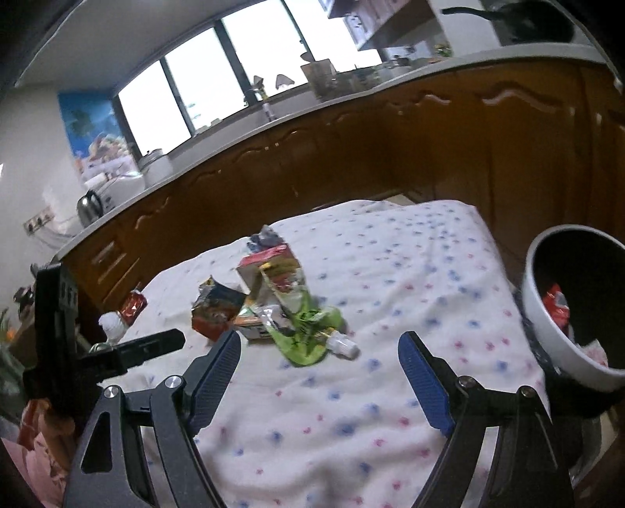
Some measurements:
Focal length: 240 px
- I want to know how far the spot at pixel x=477, y=223 is from the camera. Reply in plain English.
- Looks like 292 millimeters.
- I want to know how far the spot at pixel x=242, y=246 is from the camera. Reply in plain English.
- Looks like 535 millimeters.
- I want to know how far the spot at pixel x=396, y=116 is from the camera. Reply in plain English.
- Looks like 1058 millimeters.
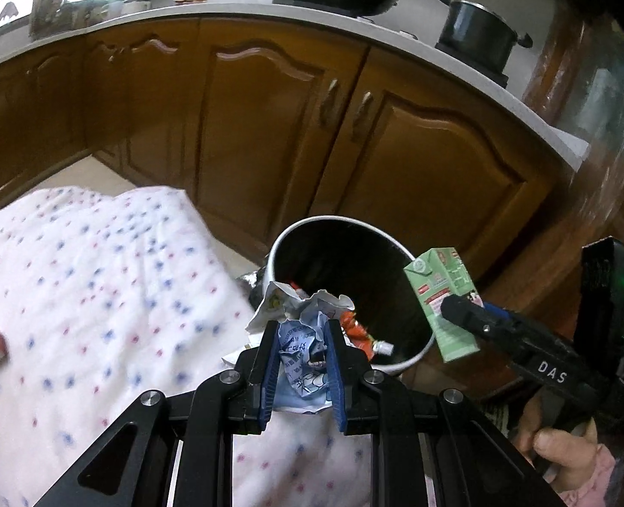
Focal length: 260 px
- I want to know how far the spot at pixel x=310, y=241 is from the camera. Reply in plain English.
- Looks like 331 millimeters.
- I want to know how far the spot at pixel x=91, y=355 is from the camera. Reply in plain English.
- Looks like 153 millimeters.
- I want to know how far the spot at pixel x=220, y=288 is from the camera. Reply in plain English.
- Looks like 239 millimeters.
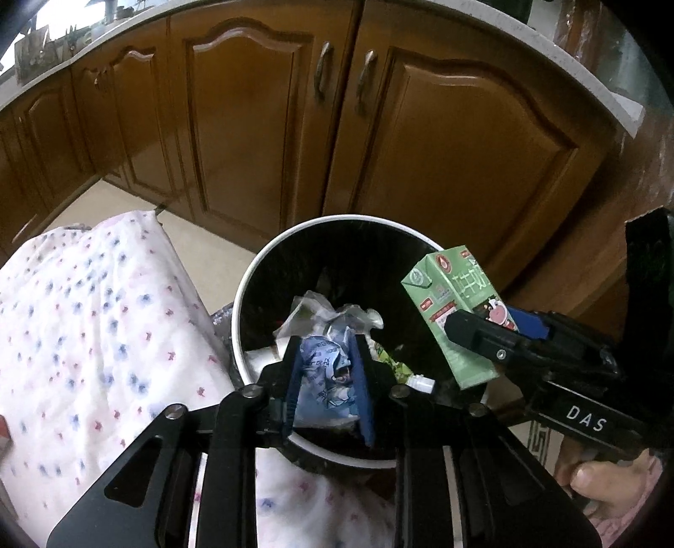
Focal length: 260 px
- I want to know how far the spot at pixel x=477, y=317 is from the camera. Reply in plain English.
- Looks like 119 millimeters.
- I want to know how far the spot at pixel x=150, y=312 is from the camera. Reply in plain English.
- Looks like 169 millimeters.
- I want to know how far the spot at pixel x=228, y=173 is from the camera. Reply in plain English.
- Looks like 597 millimeters.
